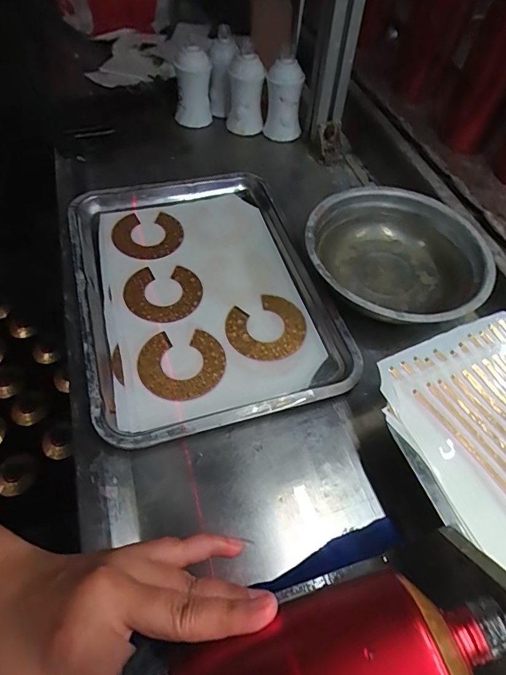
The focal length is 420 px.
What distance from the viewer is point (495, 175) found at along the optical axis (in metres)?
0.599

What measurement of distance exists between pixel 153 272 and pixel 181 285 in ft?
0.127

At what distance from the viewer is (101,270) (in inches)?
18.83

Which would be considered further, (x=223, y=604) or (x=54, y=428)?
(x=54, y=428)

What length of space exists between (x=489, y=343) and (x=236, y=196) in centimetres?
36.3

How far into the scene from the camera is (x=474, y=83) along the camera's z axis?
58.1 centimetres

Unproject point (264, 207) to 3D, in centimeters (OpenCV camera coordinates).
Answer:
(1.5, -17.3, 56.2)

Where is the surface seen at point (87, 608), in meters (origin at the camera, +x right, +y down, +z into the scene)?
(-0.080, 0.131, 0.205)

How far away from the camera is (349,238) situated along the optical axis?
51.5 cm

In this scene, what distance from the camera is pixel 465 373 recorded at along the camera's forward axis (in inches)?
14.35

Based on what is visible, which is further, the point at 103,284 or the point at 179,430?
the point at 103,284

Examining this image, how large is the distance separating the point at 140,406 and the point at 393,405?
220mm

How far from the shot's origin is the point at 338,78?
0.593 metres

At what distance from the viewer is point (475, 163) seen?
615 mm

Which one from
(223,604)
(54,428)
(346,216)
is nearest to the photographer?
(223,604)

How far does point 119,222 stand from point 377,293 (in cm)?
32.7

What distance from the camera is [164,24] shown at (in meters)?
0.905

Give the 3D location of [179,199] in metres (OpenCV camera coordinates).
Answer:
(-0.098, -0.183, 0.560)

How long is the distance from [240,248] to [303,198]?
166 mm

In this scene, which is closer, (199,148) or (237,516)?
(237,516)

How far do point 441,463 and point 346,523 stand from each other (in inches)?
3.57

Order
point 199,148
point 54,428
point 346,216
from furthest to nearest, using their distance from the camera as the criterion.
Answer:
point 54,428 → point 199,148 → point 346,216

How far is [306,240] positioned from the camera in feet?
1.507
